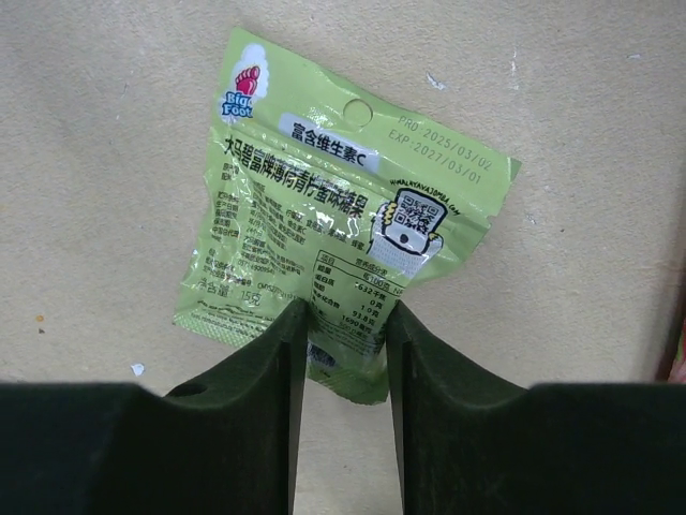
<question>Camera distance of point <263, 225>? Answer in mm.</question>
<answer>133 mm.</answer>
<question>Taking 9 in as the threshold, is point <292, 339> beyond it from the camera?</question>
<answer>No.</answer>
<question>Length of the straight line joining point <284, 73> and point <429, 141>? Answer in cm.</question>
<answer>4.5 cm.</answer>
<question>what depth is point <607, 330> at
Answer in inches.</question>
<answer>6.2 in.</answer>
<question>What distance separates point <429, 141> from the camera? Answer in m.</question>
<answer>0.117 m.</answer>
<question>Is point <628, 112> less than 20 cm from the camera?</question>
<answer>Yes.</answer>
